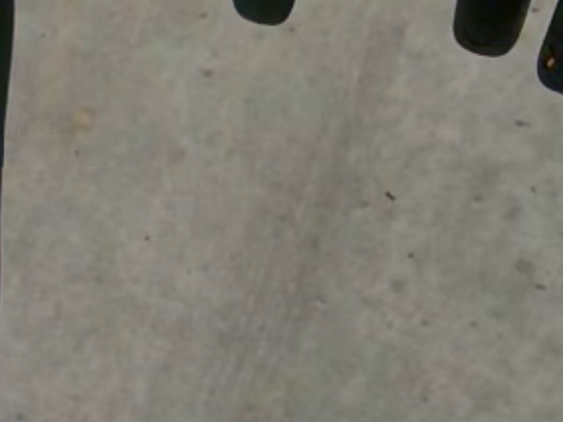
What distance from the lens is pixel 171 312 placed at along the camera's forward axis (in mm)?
743

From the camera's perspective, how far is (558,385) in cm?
63.0

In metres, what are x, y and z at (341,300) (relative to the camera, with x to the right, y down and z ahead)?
(0.053, 0.080, 0.694)

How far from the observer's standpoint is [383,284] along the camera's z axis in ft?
2.247

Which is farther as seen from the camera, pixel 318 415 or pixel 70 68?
pixel 70 68

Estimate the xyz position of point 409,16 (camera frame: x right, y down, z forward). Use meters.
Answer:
(0.114, -0.173, 0.714)

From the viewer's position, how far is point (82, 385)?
759 mm

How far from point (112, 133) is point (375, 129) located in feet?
0.879

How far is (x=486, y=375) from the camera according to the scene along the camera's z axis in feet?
2.123

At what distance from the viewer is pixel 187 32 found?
2.560 ft

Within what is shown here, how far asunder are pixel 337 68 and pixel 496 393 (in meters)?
0.319

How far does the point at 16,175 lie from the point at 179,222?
0.200 m

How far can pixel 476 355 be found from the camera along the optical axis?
653 mm

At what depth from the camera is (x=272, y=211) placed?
72.6cm

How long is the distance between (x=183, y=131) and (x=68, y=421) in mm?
308

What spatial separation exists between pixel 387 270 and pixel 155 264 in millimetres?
226

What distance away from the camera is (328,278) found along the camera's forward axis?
70.1 centimetres

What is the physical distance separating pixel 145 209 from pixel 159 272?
0.213ft

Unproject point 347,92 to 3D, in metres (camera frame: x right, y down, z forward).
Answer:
(0.060, -0.107, 0.721)

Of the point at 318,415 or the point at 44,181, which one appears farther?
the point at 44,181
